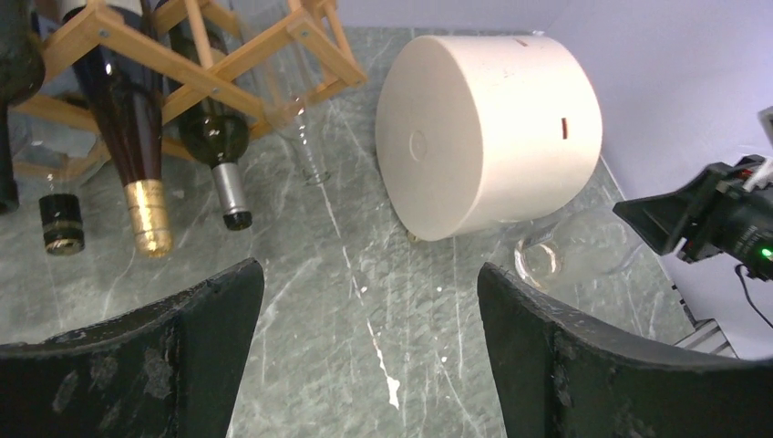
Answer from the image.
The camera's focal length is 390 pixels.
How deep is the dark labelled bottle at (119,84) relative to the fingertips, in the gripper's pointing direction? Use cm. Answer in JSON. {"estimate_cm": 22.4}
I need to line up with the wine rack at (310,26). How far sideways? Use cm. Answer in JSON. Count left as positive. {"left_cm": 6.3}
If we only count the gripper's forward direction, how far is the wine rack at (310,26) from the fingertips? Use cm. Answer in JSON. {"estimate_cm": 27.1}
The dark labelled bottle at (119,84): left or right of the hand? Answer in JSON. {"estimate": "left"}
